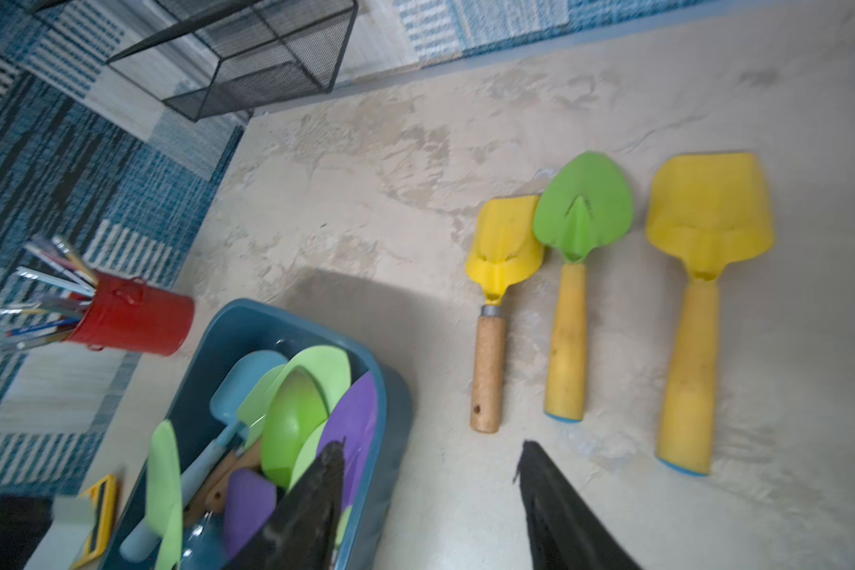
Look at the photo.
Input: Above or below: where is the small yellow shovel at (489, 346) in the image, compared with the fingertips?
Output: above
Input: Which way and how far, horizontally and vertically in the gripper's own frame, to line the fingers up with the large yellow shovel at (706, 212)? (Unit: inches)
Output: right: 6.9 / up: 1.3
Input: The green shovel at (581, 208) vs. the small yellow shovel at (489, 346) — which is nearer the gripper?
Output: small yellow shovel
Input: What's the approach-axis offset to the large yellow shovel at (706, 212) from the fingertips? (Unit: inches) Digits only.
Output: 5.6
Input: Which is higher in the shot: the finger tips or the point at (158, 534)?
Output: the finger tips
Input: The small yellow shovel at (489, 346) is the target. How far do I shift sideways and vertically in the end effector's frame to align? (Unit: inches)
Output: right: 1.6 / down: 2.4
